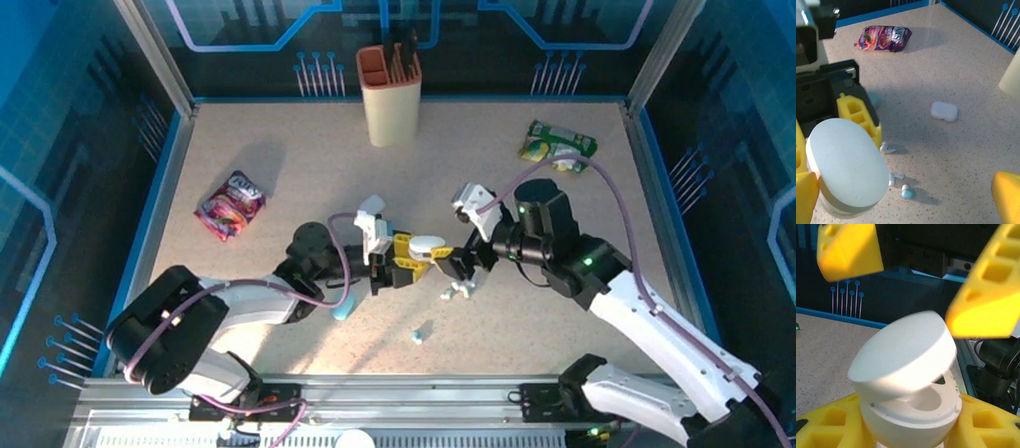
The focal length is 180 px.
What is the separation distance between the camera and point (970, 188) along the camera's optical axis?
0.327 meters

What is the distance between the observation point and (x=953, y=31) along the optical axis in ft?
2.092

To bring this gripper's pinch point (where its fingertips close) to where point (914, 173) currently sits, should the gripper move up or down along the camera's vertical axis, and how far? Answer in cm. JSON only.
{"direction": "down", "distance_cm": 7.9}

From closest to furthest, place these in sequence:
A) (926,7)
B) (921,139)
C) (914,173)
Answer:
1. (914,173)
2. (921,139)
3. (926,7)

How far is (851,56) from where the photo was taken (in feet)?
1.746

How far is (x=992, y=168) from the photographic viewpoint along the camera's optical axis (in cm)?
35.2

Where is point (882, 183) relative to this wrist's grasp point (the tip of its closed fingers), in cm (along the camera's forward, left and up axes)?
(1.1, 1.4, -0.6)

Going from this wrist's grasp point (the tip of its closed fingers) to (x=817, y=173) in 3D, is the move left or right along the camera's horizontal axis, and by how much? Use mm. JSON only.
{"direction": "left", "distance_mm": 45}

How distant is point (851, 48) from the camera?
55.5 cm

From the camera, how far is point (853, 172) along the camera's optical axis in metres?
0.097

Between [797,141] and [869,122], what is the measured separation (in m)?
0.053

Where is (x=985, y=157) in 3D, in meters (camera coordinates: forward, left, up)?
(0.365, -0.154, -0.090)

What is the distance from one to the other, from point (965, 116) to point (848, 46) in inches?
15.92

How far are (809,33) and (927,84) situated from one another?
391mm

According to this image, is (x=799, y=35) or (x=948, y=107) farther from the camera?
(x=948, y=107)

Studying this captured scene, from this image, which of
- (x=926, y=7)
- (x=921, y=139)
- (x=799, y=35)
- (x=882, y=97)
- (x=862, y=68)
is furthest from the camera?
(x=926, y=7)

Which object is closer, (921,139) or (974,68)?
(921,139)

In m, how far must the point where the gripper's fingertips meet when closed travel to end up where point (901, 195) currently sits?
0.248

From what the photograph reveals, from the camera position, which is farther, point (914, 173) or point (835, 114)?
point (914, 173)

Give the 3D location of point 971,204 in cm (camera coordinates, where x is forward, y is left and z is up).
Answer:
(31.2, -10.8, -15.9)

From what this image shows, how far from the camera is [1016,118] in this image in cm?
42.5

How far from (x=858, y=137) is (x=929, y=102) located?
34.0cm

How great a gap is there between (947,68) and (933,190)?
0.335 m

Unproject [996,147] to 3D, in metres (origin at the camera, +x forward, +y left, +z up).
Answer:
(0.379, -0.183, -0.073)

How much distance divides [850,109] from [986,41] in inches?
23.67

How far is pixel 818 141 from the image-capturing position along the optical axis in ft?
0.332

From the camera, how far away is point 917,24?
655 mm
